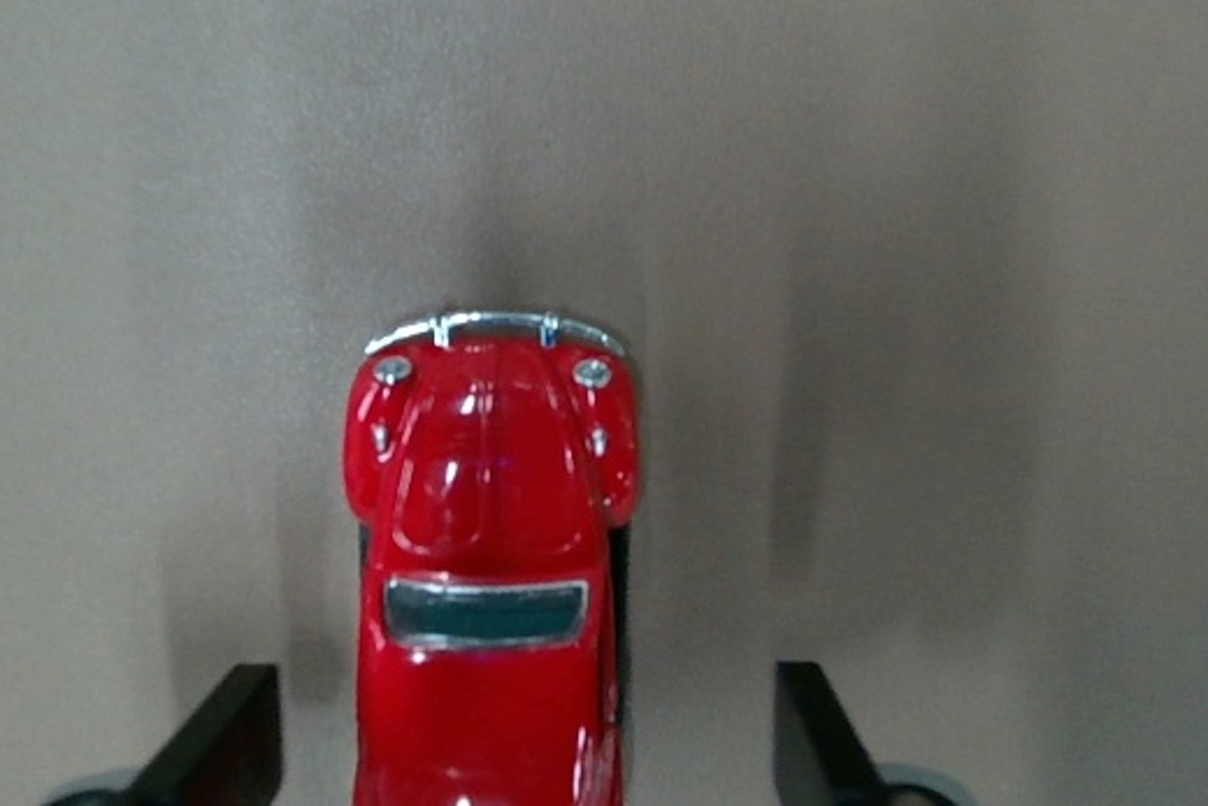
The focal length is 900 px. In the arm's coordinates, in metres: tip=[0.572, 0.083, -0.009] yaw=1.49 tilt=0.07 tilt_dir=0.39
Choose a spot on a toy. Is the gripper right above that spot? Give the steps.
Toy: pixel (493, 465)
Where the gripper would land: (529, 687)
Error right in the picture ≈ -0.002 m
Error up in the picture ≈ 0.051 m
Picture right, in the arm's axes = (cos(yaw), sin(yaw)) = (cos(1.49), sin(1.49)) = (0.081, 0.997)
Picture up, in the arm's axes = (-sin(yaw), cos(yaw)) = (-0.997, 0.081)
Move = error right · picture right + error up · picture up = -0.002 · (0.081, 0.997) + 0.051 · (-0.997, 0.081) = (-0.051, 0.002) m
New position = tip + move = (0.572, 0.083) + (-0.051, 0.002) = (0.521, 0.085) m
Length of the move = √((-0.051)² + 0.002²) = 0.051 m
Lined up (within 0.02 m)? 0.051 ≥ 0.02, so no
